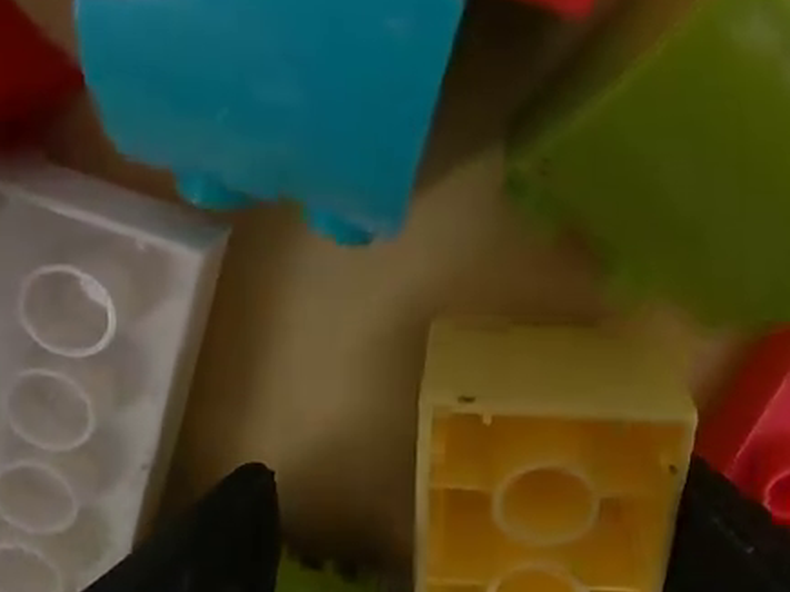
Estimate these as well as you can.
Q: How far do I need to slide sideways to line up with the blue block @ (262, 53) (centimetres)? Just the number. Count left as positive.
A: 1.8
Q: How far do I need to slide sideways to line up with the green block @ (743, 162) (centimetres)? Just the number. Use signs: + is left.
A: -2.5
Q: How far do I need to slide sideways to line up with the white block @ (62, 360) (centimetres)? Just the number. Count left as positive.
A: 5.5
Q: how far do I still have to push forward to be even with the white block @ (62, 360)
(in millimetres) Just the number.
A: 8
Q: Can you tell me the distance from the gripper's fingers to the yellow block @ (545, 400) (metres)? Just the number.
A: 0.022
